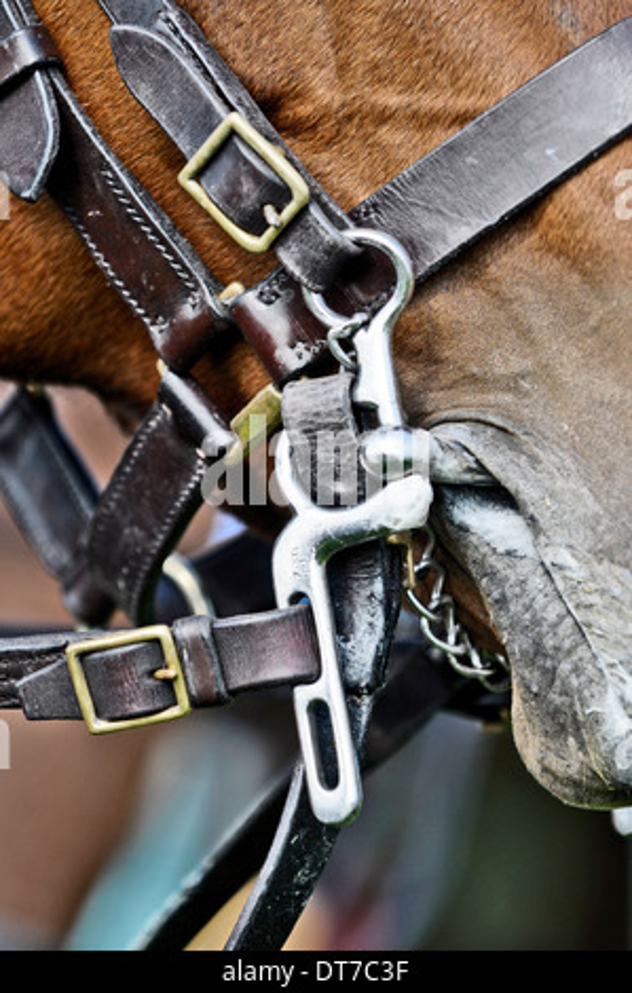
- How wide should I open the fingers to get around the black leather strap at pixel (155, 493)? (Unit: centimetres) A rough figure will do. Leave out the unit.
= 3
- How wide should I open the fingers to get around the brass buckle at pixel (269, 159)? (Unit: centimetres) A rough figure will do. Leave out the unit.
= 3
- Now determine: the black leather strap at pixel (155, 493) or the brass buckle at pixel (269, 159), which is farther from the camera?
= black leather strap
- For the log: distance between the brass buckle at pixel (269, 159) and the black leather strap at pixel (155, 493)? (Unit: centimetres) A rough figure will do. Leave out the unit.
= 13
